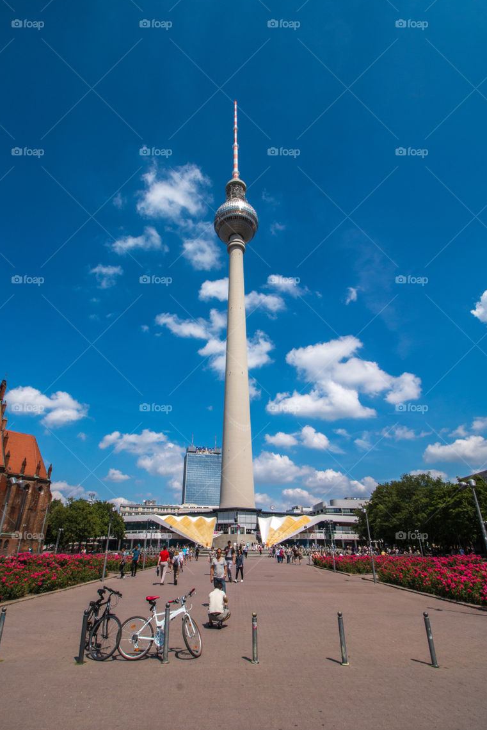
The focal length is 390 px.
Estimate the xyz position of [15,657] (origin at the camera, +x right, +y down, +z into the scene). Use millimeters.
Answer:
(-4984, 6430, 8309)

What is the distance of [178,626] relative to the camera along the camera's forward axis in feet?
37.6

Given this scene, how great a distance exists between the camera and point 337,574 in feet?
98.5

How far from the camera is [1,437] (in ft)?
172

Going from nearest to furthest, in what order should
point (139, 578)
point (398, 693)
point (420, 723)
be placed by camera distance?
1. point (420, 723)
2. point (398, 693)
3. point (139, 578)

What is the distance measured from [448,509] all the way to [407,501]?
1176 cm

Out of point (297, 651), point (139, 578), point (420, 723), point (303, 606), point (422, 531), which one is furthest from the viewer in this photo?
point (422, 531)

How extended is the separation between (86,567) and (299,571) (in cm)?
1760

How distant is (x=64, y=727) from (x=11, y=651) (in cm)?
476

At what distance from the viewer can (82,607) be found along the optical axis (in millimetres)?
14178

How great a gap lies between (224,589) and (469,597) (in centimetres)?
1013

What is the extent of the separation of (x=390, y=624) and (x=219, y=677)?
7.21 metres

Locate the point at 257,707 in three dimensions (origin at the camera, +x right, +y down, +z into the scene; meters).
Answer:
(0.22, 5.43, 6.05)

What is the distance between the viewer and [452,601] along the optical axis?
16.7 meters

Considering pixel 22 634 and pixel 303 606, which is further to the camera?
pixel 303 606

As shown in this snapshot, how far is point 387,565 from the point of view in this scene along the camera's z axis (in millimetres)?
24370

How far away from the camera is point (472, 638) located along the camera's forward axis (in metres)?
10.4

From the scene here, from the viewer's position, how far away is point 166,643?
816cm

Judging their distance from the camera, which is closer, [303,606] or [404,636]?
[404,636]

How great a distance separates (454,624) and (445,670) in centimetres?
533

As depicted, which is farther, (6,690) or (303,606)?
(303,606)

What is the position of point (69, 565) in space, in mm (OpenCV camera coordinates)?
(-9395, 10934, 20700)

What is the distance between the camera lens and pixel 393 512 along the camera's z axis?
5345 cm
